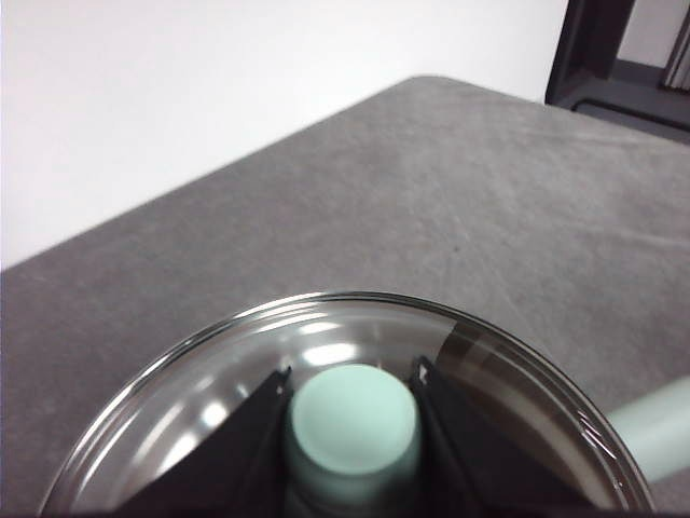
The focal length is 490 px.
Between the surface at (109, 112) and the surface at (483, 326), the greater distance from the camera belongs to the surface at (109, 112).
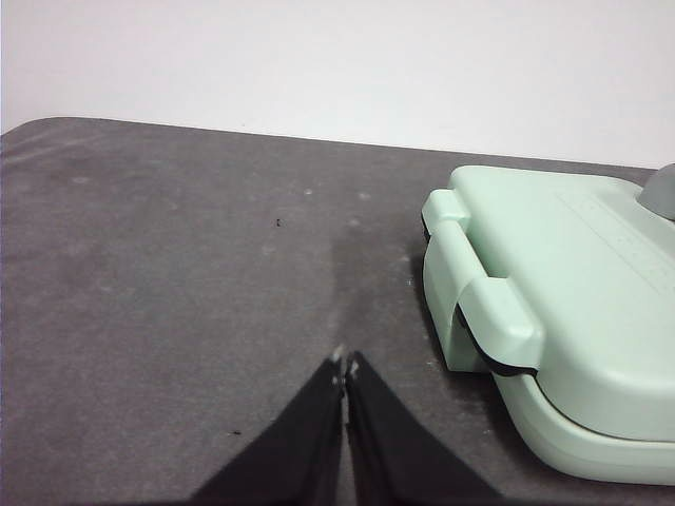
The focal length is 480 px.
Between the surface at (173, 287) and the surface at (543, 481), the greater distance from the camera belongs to the surface at (173, 287).
